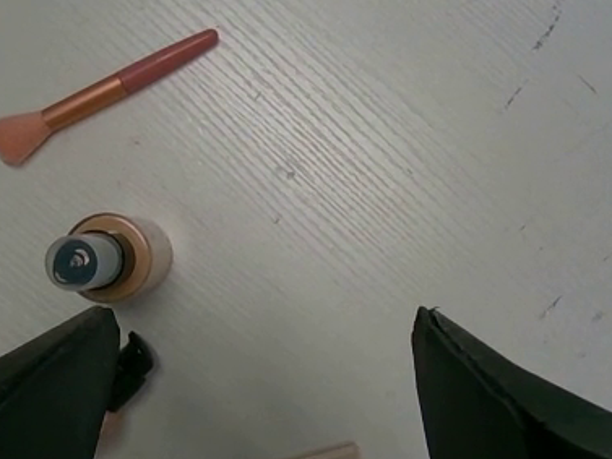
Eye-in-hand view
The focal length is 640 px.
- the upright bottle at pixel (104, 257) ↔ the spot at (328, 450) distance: 6 in
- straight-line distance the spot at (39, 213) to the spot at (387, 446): 8 in
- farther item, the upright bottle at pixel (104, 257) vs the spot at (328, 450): the spot at (328, 450)
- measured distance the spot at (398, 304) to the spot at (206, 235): 4 in
